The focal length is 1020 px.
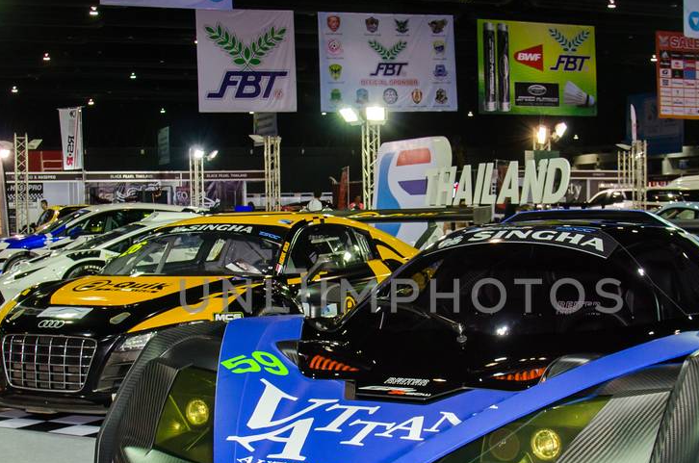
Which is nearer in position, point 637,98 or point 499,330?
point 499,330

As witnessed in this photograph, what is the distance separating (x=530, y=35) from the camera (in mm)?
18604

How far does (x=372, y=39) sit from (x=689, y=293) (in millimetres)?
13703

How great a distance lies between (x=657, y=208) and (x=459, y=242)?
7.56m

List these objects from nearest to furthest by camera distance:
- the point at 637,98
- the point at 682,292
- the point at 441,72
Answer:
the point at 682,292
the point at 441,72
the point at 637,98

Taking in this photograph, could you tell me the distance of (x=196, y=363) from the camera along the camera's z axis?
10.7 feet

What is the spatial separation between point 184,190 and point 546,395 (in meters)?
22.6

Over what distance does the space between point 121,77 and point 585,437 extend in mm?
35313

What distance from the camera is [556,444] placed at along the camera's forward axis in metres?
2.58

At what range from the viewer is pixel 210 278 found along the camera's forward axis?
653 cm

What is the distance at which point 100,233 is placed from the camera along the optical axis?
13.2m

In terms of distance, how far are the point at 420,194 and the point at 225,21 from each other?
420 cm

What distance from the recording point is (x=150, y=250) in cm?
731

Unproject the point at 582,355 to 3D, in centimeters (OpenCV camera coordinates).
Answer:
(71, 38, 303)

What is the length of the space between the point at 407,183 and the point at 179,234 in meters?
7.85

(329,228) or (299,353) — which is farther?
(329,228)

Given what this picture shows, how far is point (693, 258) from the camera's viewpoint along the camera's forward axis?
13.3 ft

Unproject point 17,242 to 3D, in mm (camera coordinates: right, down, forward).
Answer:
(-4439, 155, 13914)

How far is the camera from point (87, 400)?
574 cm

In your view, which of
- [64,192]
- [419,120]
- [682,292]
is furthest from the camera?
[419,120]

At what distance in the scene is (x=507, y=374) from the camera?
296 centimetres

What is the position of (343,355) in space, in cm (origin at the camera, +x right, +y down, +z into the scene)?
(-2, 41, 338)

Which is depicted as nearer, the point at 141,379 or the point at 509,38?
the point at 141,379
